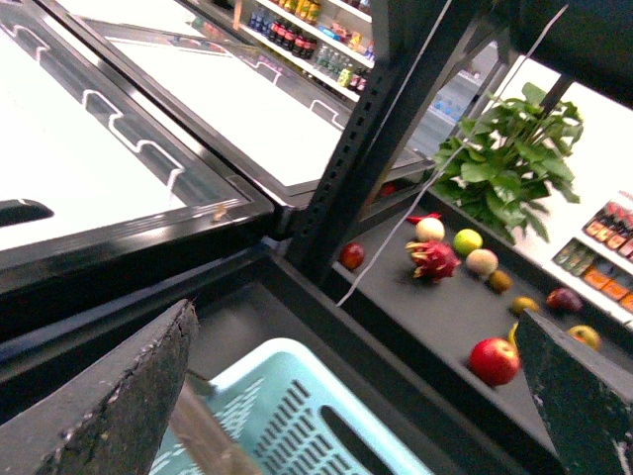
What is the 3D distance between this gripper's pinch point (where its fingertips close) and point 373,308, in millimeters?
715

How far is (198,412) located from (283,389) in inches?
9.05

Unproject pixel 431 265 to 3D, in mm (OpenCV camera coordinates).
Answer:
(297, 60, 1018)

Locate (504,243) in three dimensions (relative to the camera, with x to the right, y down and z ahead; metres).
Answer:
(0.623, 0.005, 1.298)

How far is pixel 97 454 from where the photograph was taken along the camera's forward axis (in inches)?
2.47

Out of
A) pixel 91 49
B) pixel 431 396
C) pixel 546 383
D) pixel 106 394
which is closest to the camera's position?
pixel 106 394

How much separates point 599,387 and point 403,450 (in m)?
0.38

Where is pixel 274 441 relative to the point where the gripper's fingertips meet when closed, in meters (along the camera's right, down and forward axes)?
(-0.061, 0.223, 0.373)

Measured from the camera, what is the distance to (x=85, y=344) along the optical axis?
0.49 metres

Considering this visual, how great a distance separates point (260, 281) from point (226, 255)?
4.16 inches

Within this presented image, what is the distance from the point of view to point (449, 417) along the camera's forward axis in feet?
2.11

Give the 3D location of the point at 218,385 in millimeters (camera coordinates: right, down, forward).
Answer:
(-92, 134, 369)

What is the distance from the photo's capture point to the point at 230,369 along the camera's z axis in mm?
392

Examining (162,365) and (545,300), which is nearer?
(162,365)

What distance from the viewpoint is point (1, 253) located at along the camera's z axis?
0.43 m

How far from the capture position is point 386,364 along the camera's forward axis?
0.68 meters

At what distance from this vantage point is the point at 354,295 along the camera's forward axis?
81.5cm

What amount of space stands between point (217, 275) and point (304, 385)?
0.30 m

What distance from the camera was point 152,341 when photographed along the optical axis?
7.9 centimetres

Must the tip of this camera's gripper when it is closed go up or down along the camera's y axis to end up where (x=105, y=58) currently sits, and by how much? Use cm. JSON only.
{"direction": "up", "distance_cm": 48.5}

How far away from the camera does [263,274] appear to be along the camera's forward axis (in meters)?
0.78

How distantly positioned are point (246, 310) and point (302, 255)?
0.15 metres

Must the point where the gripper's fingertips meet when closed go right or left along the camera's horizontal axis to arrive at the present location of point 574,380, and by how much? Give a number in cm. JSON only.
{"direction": "right", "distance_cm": 4.2}

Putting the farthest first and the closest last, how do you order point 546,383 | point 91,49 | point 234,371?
1. point 91,49
2. point 234,371
3. point 546,383

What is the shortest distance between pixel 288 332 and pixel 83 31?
994 millimetres

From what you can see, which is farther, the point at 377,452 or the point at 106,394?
the point at 377,452

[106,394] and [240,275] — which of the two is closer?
[106,394]
